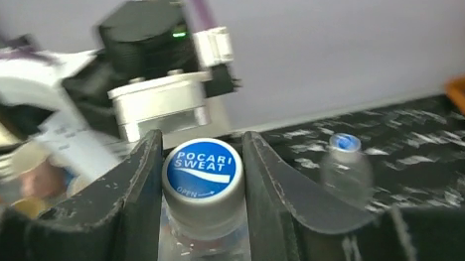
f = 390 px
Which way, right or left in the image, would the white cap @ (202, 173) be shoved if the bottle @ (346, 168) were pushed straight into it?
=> Left.
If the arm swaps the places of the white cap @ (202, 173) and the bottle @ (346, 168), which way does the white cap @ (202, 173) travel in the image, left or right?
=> Right.
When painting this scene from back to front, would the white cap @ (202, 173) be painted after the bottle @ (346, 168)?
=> Yes.
